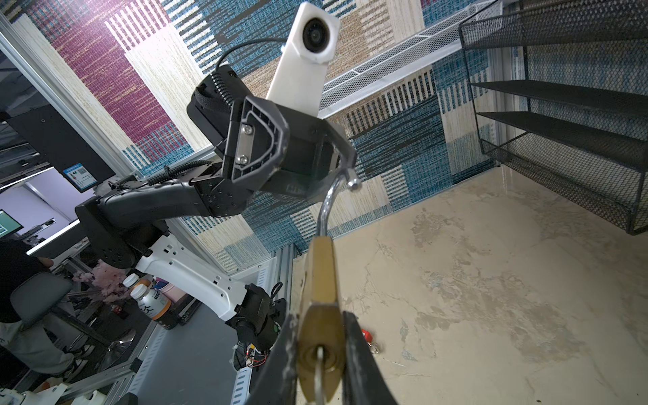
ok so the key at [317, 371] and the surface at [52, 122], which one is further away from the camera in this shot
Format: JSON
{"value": "surface at [52, 122]"}
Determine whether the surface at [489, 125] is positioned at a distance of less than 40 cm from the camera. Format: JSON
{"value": false}
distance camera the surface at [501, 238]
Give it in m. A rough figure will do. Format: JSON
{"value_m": 0.49}
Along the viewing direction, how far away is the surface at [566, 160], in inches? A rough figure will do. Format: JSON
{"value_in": 20}
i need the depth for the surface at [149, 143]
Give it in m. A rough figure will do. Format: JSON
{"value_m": 0.63}
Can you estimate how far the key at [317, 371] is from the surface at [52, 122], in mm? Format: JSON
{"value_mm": 966}
